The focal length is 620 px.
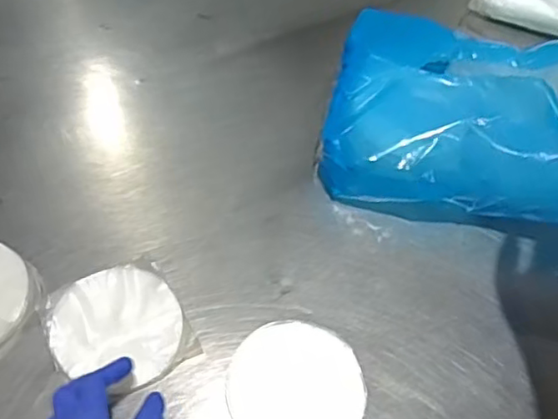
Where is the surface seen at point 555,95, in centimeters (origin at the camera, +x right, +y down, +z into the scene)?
(27.3, -11.3, 63.9)

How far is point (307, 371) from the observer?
1.866 feet

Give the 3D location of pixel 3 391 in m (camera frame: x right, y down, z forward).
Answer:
(-0.258, 0.171, 0.555)

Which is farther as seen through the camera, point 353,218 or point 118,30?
point 118,30

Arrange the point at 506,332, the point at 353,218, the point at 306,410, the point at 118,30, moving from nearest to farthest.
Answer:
the point at 306,410
the point at 506,332
the point at 353,218
the point at 118,30

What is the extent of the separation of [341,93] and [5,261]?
1.333 feet

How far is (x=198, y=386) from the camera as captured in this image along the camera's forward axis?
55.5 cm

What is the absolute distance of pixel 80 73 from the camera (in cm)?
78.8

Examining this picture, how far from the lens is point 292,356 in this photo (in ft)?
1.886

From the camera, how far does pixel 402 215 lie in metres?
0.680

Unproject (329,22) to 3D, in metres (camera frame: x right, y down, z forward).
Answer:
(0.069, -0.258, 0.860)

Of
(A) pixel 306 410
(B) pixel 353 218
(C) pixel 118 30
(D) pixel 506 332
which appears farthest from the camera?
(C) pixel 118 30

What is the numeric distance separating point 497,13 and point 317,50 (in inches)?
9.85

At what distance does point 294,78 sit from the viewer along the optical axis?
0.784 metres

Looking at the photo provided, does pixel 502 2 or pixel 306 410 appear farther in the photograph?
pixel 502 2

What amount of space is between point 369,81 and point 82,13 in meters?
0.434

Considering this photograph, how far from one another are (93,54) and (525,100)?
532mm

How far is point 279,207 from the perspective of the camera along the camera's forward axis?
66.9 centimetres

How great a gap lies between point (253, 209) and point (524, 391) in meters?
0.311

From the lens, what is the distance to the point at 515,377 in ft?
1.925

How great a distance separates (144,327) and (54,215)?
0.565ft

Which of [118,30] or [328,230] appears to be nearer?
[328,230]

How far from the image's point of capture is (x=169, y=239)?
63.4cm
